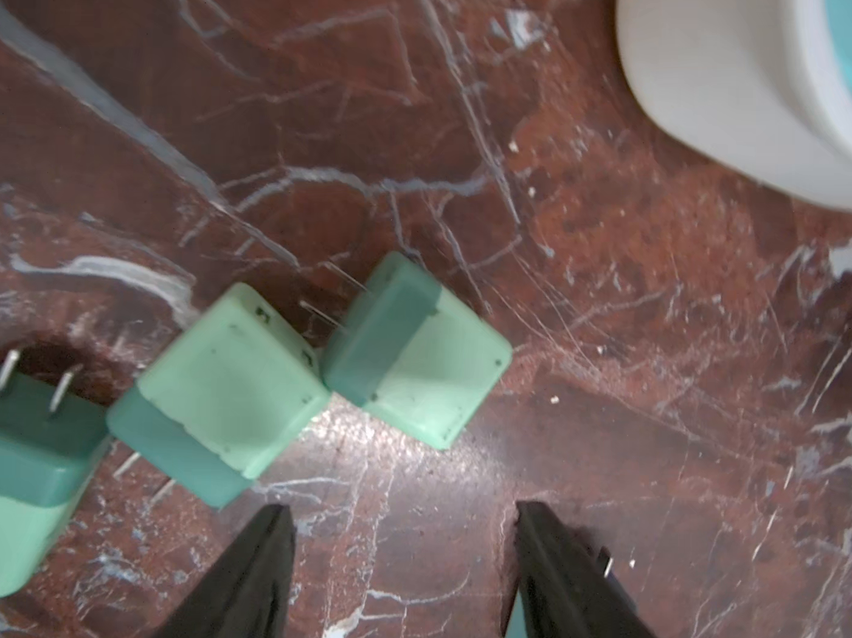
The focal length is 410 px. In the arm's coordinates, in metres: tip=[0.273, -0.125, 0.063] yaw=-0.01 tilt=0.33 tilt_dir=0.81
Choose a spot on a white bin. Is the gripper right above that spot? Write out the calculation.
White bin: pixel (739, 120)
Going straight down, the gripper lands at: (370, 407)
Error right in the image ≈ 0.091 m
Error up in the image ≈ 0.086 m
Image right, in the arm's axes = (cos(yaw), sin(yaw)) = (cos(-0.01), sin(-0.01)) = (1.000, -0.010)
Image up, in the arm's axes = (-sin(yaw), cos(yaw)) = (0.010, 1.000)
Move = error right * image right + error up * image up = 0.091 * (1.000, -0.010) + 0.086 * (0.010, 1.000) = (0.092, 0.085) m
New position = tip + move = (0.273, -0.125) + (0.092, 0.085) = (0.365, -0.040) m
Length of the move = sqrt(0.092^2 + 0.085^2) = 0.125 m
Lined up (within 0.02 m)? 0.125 >= 0.02, so no
